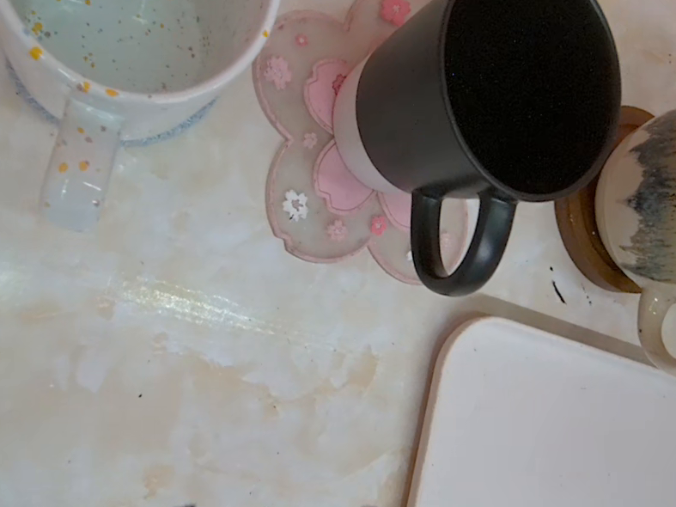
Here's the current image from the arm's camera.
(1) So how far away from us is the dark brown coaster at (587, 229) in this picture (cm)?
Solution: Approximately 36.2 cm.
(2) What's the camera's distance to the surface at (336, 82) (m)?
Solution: It's 0.297 m away.
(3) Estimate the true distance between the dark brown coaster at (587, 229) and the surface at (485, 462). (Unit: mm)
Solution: Looks like 140 mm.
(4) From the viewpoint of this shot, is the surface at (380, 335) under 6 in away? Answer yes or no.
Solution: No.
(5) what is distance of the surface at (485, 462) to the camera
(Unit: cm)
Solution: 33.9 cm.
